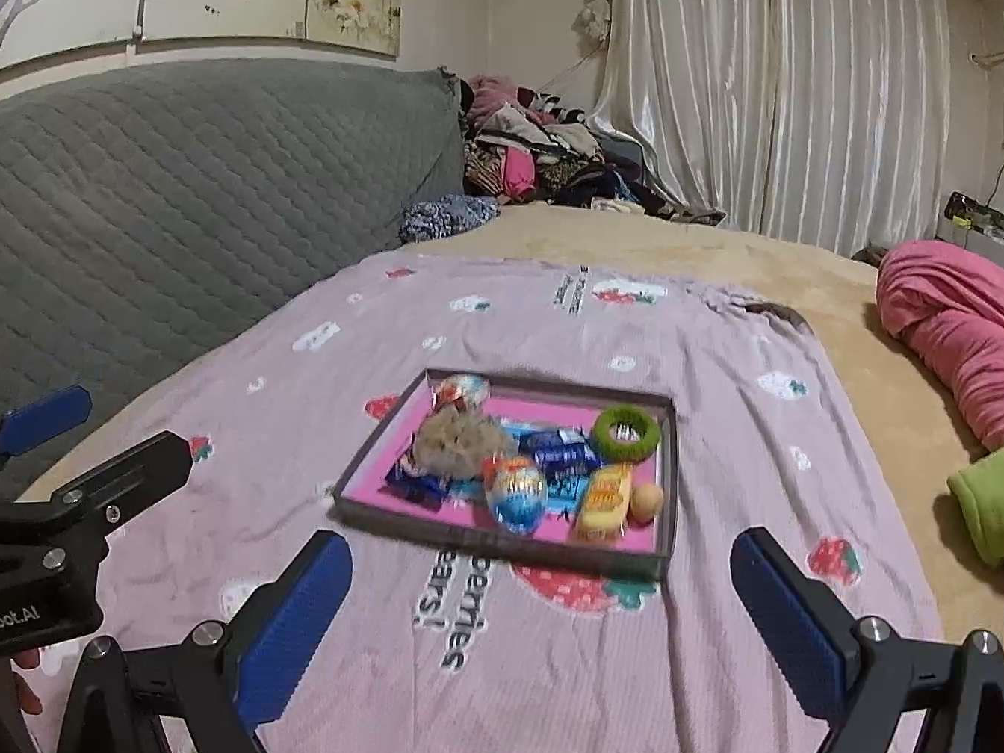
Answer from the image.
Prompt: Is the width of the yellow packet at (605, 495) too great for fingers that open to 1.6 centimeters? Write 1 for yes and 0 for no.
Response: 1

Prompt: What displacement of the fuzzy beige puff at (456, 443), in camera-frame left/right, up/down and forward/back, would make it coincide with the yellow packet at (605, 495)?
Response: Right: 13 centimeters, then down: 4 centimeters, then back: 3 centimeters.

